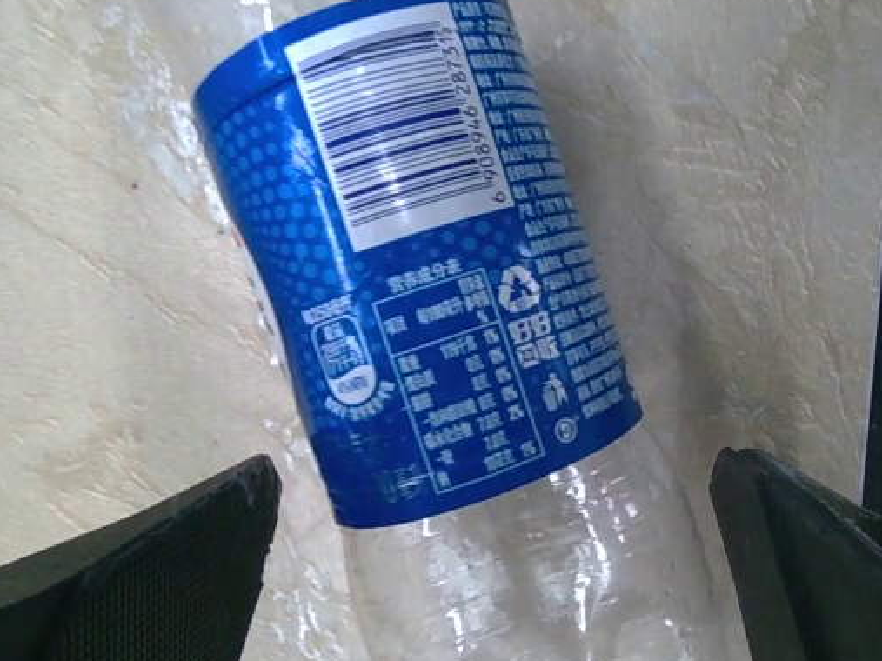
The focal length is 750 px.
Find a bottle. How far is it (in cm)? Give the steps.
Location: (529, 580)
Edges: (293, 380), (594, 275)
Apparent size = √((594 - 293)² + (380 - 275)²) = 319 px
True size ≈ 4.8 cm
Distance from the camera = focal length × true size / apparent size = 750 × 4.8 / 319 = 11.3 cm
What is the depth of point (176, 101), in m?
0.172
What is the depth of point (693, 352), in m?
0.157
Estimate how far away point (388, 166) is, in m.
0.103
